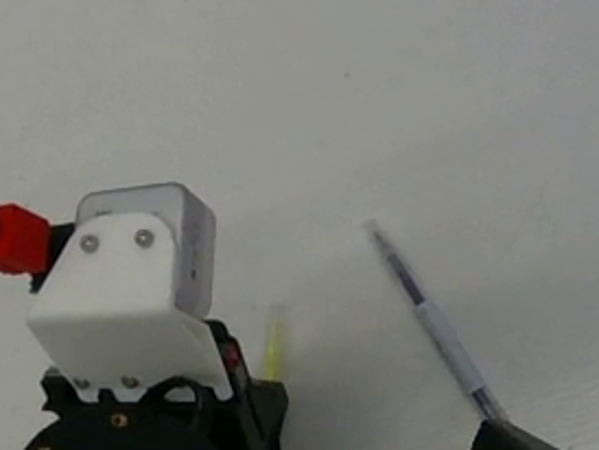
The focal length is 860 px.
Between the point at (307, 442) and the point at (221, 138), the one lying at greater depth is the point at (221, 138).
Between the point at (449, 265) and the point at (68, 320), the one lying at greater depth is the point at (449, 265).
Between the point at (486, 258) and the point at (88, 88), the one lying at greater depth is the point at (88, 88).
